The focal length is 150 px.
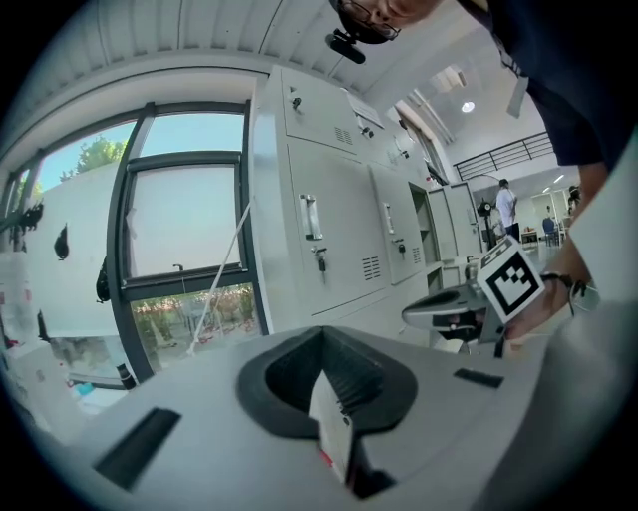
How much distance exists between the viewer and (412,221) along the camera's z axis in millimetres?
560

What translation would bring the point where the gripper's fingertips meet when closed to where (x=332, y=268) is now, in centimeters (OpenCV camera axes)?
(2.1, -2.2, 22.5)

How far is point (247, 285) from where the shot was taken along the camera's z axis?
0.83 meters

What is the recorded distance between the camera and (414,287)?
501mm

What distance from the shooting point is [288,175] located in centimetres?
31.4

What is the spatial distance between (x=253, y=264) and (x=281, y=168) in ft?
2.17

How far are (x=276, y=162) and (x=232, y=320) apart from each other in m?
0.86

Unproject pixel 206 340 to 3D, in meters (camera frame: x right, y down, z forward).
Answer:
(-0.665, 0.507, 0.699)

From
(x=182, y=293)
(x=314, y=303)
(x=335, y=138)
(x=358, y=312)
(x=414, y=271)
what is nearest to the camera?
(x=314, y=303)

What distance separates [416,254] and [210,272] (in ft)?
3.35

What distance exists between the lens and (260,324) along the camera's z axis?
836 millimetres

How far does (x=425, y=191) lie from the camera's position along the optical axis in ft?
2.40

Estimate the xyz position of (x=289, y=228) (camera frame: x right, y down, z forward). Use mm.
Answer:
(-60, -55, 299)

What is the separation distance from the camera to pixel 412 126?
1861 mm

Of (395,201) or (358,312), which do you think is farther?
(395,201)

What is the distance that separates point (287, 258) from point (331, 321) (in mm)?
167

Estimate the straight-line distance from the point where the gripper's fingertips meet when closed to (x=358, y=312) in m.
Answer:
0.28

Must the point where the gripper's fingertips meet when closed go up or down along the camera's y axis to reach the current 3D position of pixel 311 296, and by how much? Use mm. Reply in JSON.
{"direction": "down", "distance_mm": 32}

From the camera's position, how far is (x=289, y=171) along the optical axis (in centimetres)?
31.6

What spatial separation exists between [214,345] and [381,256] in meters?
1.00

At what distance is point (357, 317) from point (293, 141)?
47.8 cm

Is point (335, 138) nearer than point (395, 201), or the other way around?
point (335, 138)

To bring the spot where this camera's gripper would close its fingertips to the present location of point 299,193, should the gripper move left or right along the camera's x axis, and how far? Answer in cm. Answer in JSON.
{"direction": "left", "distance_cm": 5.2}

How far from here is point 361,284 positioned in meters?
0.37

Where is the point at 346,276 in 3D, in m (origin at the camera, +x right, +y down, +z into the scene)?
(0.064, 0.052, 0.351)

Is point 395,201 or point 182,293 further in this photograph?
point 182,293

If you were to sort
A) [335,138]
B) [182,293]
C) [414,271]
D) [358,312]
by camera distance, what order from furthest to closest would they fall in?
[182,293]
[414,271]
[335,138]
[358,312]
